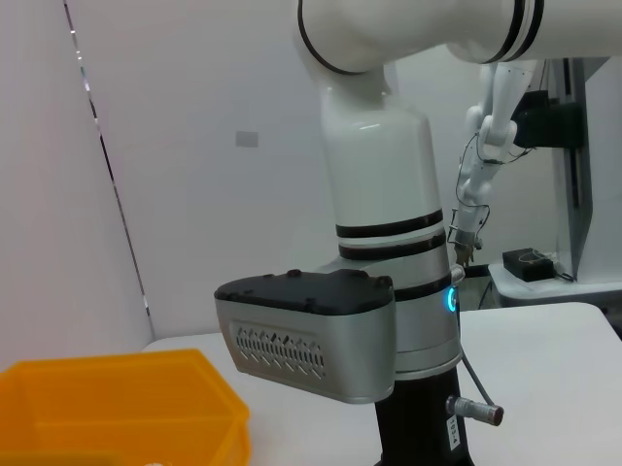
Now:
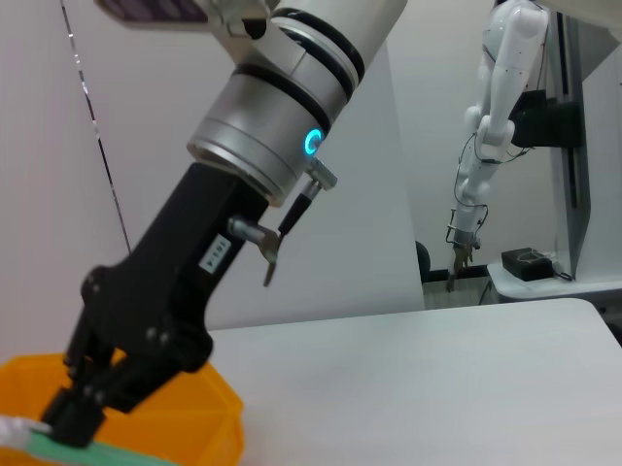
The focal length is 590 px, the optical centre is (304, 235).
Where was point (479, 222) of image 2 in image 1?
[481, 223]
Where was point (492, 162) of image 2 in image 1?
[494, 163]
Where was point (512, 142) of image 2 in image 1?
[514, 142]
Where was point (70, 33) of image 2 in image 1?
[72, 29]
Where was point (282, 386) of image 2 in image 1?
[287, 391]
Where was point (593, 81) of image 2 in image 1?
[596, 81]
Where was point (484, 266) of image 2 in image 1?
[485, 266]
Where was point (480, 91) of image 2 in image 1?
[482, 92]
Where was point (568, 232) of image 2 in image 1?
[569, 233]
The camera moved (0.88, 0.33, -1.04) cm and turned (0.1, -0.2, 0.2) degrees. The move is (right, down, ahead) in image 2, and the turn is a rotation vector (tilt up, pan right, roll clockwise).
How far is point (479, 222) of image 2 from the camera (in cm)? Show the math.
Match in image 1: (481, 223)
Lens distortion: small
Without the rotation = (481, 223) rotated by (-0.1, 0.2, -0.2) degrees = (483, 223)
Shift in x = 483 - 479 = 4 px, too small to triangulate
Estimated depth ≈ 192.6 cm
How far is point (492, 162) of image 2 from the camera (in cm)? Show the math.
Match in image 1: (494, 163)
Lens distortion: small
Without the rotation = (494, 163) rotated by (-0.1, 0.2, -0.2) degrees = (496, 163)
Shift in x = 496 - 492 = 4 px, too small to triangulate
Estimated depth ≈ 181.9 cm
